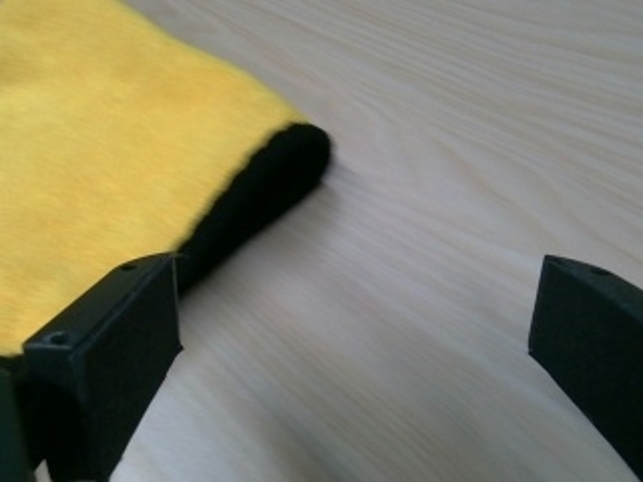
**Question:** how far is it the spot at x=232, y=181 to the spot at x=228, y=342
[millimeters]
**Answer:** I'd say 54 mm.

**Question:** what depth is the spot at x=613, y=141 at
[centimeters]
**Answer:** It's roughly 17.3 cm from the lens.

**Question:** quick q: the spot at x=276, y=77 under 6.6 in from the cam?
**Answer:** no

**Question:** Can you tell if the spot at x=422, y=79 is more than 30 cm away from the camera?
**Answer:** no

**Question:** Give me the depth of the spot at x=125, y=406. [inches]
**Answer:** I'd say 2.8 in.

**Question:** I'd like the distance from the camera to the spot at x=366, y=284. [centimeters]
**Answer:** It's about 14.9 cm away.

